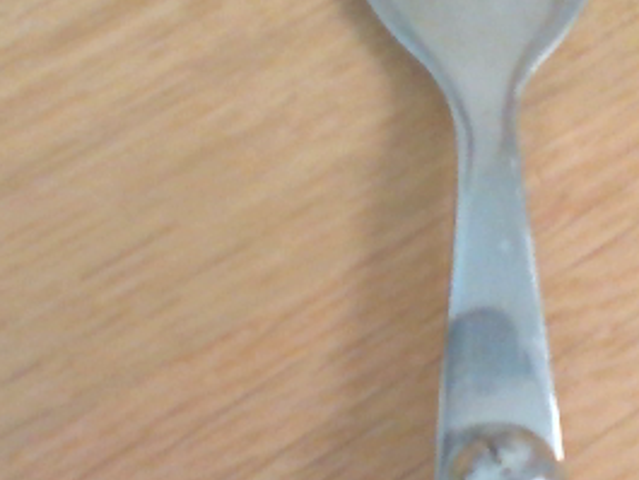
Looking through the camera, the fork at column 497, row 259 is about 5.7in away.
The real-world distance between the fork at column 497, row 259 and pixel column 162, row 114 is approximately 1.4in.
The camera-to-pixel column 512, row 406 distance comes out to 5.6in.
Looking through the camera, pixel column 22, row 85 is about 5.7in away.
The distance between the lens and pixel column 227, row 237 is 5.8in.
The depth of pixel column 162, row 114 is 5.8in.
